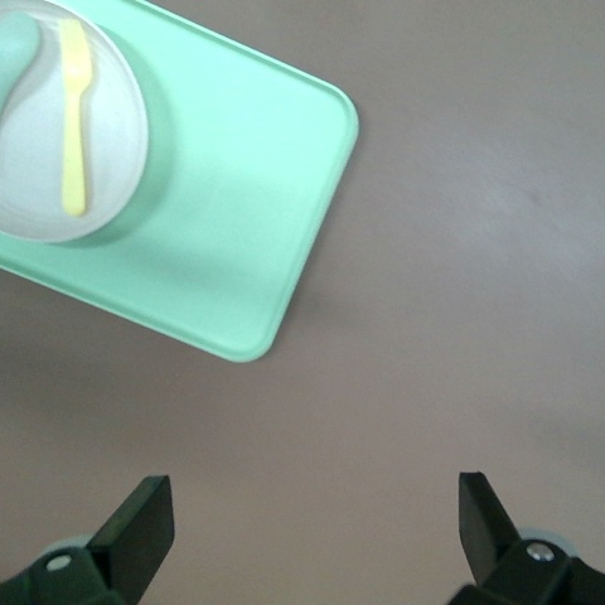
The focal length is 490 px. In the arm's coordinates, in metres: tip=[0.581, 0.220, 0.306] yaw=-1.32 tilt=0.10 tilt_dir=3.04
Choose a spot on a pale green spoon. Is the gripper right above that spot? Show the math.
Pale green spoon: at (13, 40)
Where the gripper would land: (345, 300)
Gap right in the image ≈ -0.264 m
Gap up in the image ≈ 0.222 m
Image right, in the arm's axes = (cos(yaw), sin(yaw)) = (cos(-1.32), sin(-1.32)) = (0.248, -0.969)
Image up, in the arm's axes = (-sin(yaw), cos(yaw)) = (0.969, 0.248)
Move = gap right * image right + gap up * image up = -0.264 * (0.248, -0.969) + 0.222 * (0.969, 0.248) = (0.150, 0.311) m
Target = tip + move = (0.581, 0.220) + (0.150, 0.311) = (0.731, 0.531) m
Distance to move = sqrt(0.150^2 + 0.311^2) = 0.345 m
Lined up (within 0.02 m)? 0.345 >= 0.02, so no
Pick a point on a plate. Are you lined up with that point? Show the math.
Plate: at (13, 194)
Where the gripper would land: (345, 300)
Gap right in the image ≈ -0.299 m
Gap up in the image ≈ 0.101 m
Image right, in the arm's axes = (cos(yaw), sin(yaw)) = (cos(-1.32), sin(-1.32)) = (0.248, -0.969)
Image up, in the arm's axes = (-sin(yaw), cos(yaw)) = (0.969, 0.248)
Move = gap right * image right + gap up * image up = -0.299 * (0.248, -0.969) + 0.101 * (0.969, 0.248) = (0.024, 0.315) m
Target = tip + move = (0.581, 0.220) + (0.024, 0.315) = (0.605, 0.535) m
Distance to move = sqrt(0.024^2 + 0.315^2) = 0.316 m
Lined up (within 0.02 m)? 0.316 >= 0.02, so no
